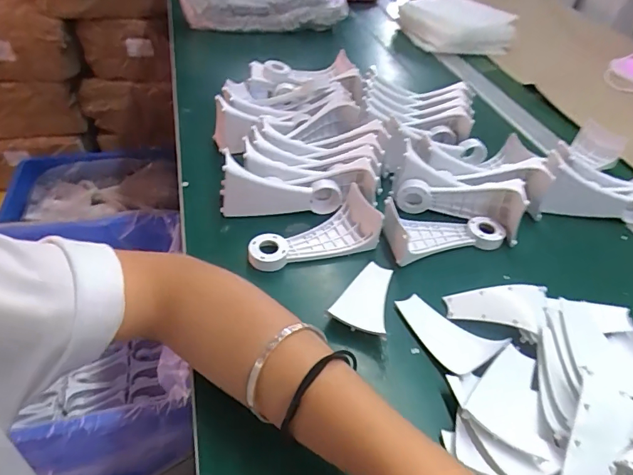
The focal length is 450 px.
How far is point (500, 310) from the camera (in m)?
0.353
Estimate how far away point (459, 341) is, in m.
0.337
